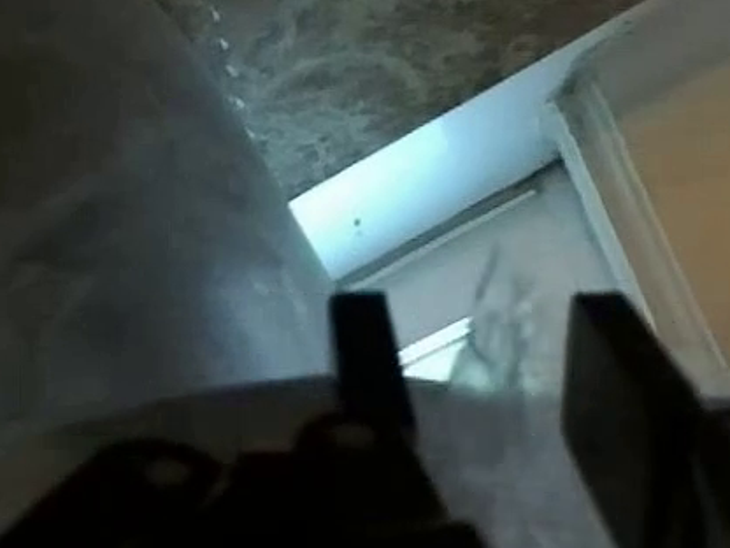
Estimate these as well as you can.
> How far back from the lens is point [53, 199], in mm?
246
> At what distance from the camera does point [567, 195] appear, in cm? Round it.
53
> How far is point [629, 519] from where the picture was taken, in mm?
151
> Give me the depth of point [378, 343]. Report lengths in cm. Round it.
15
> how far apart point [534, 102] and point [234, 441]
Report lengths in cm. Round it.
33
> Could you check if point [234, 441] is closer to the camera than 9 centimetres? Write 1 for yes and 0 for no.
0
